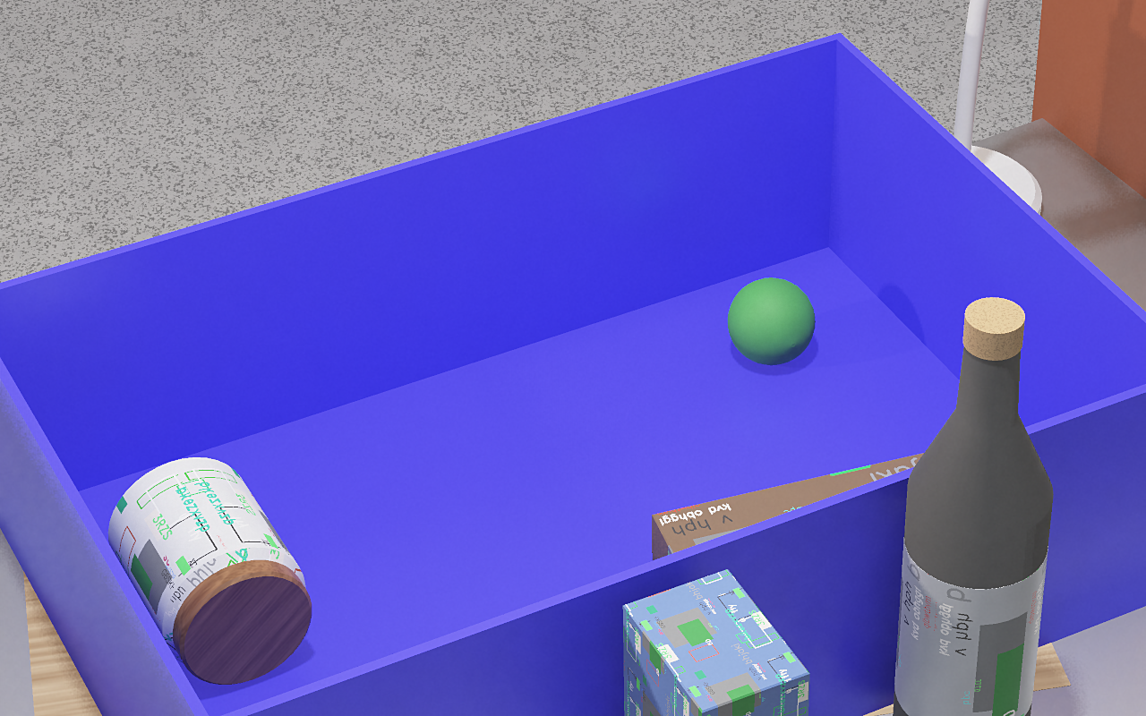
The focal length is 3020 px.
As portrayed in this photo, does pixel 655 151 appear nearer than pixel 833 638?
No

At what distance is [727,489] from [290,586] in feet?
1.00

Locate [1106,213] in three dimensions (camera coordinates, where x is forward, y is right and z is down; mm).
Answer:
(2093, 370, -100)

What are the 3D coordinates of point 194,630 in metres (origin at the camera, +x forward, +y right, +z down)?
(1.693, -0.212, 0.153)

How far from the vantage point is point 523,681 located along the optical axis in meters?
1.56

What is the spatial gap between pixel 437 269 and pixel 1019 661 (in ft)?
1.60

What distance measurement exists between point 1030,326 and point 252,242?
477 millimetres

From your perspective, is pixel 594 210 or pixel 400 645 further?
pixel 594 210

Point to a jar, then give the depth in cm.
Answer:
(210, 570), 169.6 cm

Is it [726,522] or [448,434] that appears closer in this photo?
[726,522]

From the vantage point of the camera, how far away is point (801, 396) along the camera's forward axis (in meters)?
1.94

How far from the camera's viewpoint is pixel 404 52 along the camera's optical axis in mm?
3442

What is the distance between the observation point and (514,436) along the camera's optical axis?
6.270ft

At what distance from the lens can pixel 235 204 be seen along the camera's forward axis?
321.3cm

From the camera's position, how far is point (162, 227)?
3.18m

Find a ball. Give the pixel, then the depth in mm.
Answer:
(771, 321), 1925 mm

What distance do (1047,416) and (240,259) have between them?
1.650ft

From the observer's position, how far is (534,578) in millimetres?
1806

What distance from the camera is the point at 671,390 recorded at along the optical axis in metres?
1.94
